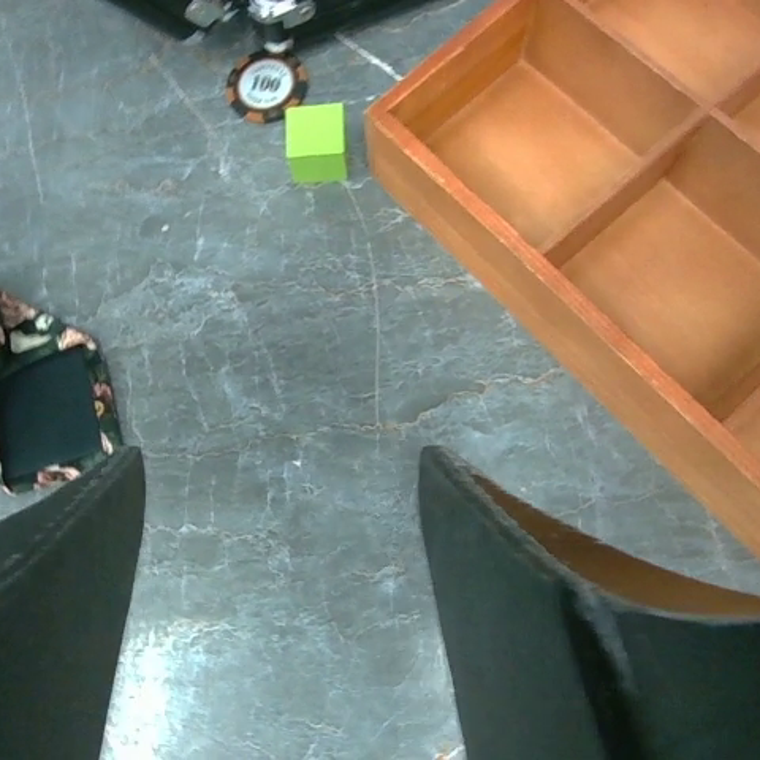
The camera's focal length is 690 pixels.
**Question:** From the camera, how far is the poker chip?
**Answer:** 33.0 centimeters

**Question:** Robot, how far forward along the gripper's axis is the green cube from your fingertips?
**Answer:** 19.3 centimeters

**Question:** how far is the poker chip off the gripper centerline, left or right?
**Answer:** 0.7 centimeters to the left

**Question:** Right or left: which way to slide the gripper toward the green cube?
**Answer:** Right

